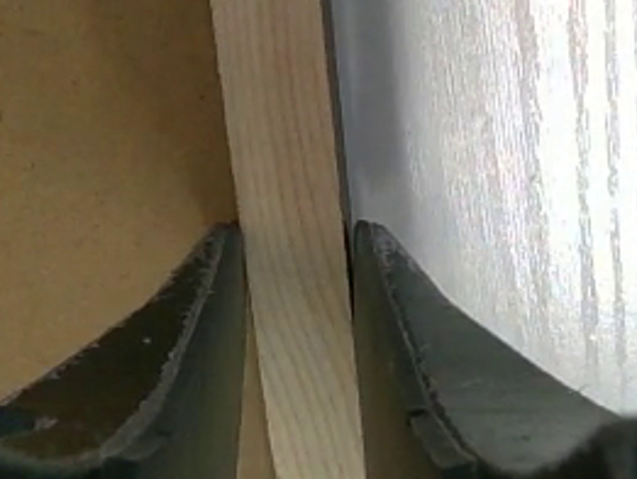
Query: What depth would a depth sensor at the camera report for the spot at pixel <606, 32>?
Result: 0.148 meters
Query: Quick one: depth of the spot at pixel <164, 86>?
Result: 0.148 meters
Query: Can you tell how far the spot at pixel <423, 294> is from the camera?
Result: 0.112 meters
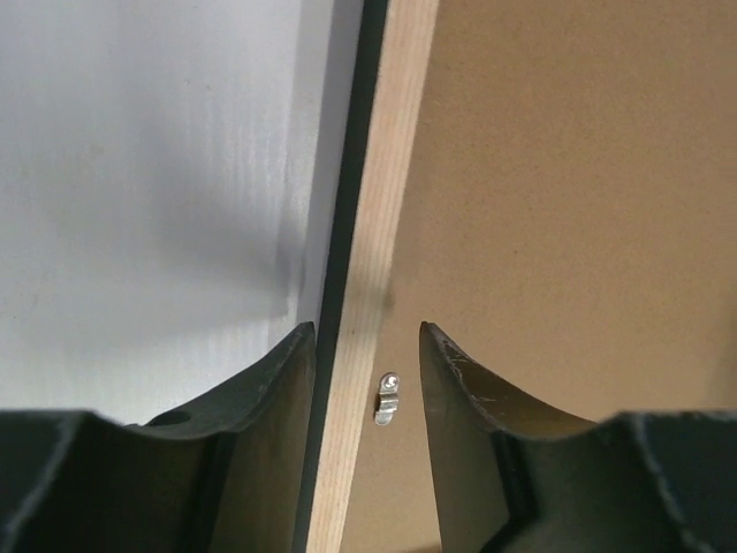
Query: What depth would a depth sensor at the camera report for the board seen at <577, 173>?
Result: 0.179 meters
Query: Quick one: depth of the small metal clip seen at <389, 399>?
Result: 0.183 meters
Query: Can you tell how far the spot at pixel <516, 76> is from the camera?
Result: 0.154 meters
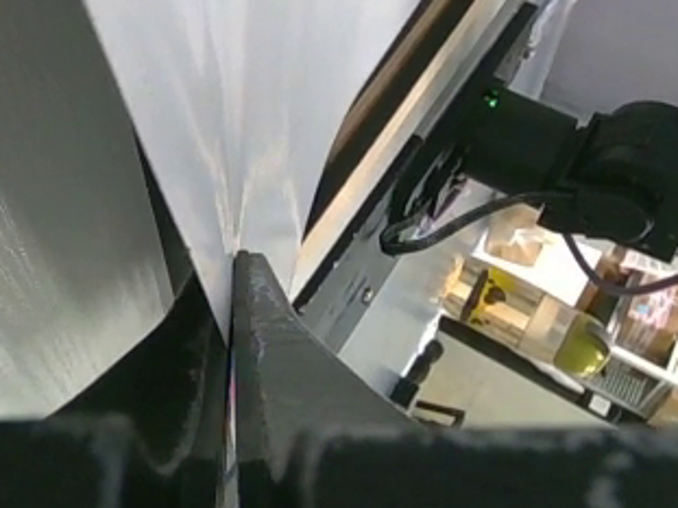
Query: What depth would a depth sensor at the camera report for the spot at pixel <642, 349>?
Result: 4.283 meters
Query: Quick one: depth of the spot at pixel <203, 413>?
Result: 0.082 meters
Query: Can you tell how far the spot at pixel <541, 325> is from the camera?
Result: 0.921 meters
